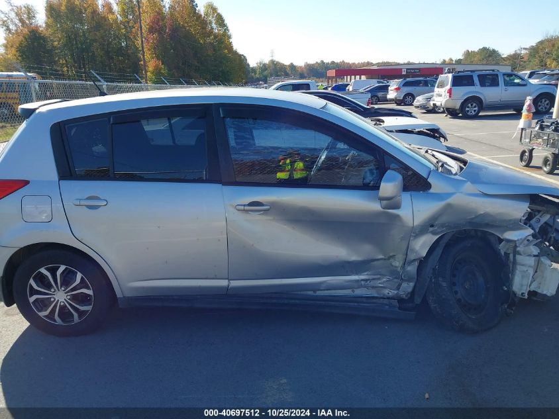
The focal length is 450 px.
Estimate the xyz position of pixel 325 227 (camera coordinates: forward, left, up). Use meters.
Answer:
(3.24, -0.34, -0.13)

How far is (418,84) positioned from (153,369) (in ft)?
102

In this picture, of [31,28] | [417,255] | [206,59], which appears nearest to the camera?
[417,255]

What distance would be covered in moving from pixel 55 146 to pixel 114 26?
49.2m

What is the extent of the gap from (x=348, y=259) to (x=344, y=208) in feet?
1.30

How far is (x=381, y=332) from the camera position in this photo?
3474 mm

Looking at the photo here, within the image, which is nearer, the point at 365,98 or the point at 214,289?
the point at 214,289

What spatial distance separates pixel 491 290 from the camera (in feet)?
11.2

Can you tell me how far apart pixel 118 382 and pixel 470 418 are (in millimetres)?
2207

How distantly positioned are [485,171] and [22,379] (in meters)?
3.73

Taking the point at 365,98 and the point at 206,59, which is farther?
the point at 206,59

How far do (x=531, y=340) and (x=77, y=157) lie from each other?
3.62m

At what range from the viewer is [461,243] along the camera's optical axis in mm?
3376

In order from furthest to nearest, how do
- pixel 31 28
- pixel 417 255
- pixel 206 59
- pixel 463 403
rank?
pixel 206 59, pixel 31 28, pixel 417 255, pixel 463 403

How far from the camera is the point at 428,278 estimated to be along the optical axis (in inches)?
131

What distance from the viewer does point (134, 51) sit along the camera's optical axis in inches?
1831

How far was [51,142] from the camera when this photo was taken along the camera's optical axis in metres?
3.27

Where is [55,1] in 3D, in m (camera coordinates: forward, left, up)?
(42.92, 21.53, 20.03)

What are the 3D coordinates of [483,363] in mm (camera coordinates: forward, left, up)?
(3067, -1403, -1063)

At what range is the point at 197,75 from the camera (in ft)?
163

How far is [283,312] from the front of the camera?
3.81 m

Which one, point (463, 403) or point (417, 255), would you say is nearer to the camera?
point (463, 403)

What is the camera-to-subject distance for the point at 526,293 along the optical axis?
3495mm
